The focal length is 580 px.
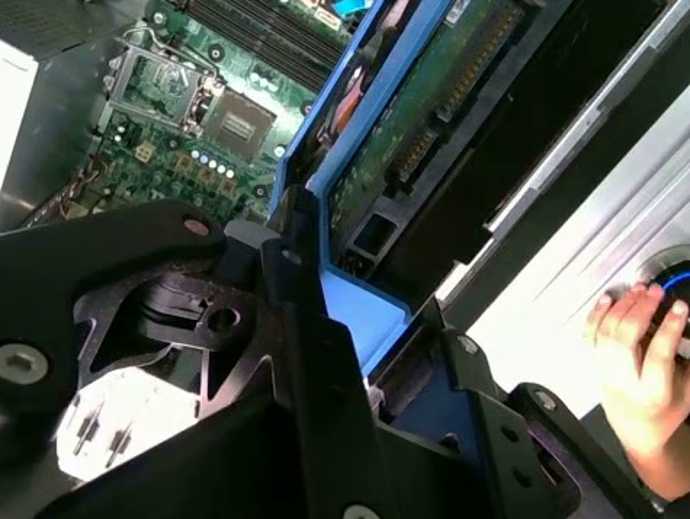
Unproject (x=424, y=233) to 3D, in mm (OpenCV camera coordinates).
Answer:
(18, -6, 134)

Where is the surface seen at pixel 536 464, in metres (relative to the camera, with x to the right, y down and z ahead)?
(0.031, 0.033, 0.093)

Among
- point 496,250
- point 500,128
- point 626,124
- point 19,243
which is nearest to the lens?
point 19,243

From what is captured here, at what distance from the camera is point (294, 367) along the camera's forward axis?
0.275ft

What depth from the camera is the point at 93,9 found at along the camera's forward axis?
1.225 ft

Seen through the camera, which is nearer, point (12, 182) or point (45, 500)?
point (45, 500)

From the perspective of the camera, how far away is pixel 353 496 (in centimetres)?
6.7

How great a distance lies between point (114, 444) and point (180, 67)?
1.331ft

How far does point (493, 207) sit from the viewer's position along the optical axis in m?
0.129

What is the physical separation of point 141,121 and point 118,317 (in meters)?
0.359

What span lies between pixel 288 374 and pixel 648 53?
250 mm

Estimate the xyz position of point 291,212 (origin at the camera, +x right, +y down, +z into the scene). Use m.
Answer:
(-0.013, -0.011, 0.141)

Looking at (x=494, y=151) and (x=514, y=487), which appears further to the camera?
(x=494, y=151)

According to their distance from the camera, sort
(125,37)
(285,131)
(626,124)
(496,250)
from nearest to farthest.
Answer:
1. (626,124)
2. (496,250)
3. (125,37)
4. (285,131)

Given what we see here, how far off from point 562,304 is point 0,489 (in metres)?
0.515

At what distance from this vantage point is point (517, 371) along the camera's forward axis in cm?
55.5

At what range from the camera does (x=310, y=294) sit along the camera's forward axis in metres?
0.108

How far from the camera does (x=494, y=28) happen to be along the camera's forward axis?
117 mm

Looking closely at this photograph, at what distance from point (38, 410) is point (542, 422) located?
94mm

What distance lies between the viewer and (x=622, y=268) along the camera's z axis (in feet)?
1.656

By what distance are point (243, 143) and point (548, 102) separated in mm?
339

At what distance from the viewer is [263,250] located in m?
0.118

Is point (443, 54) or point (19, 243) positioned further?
point (443, 54)
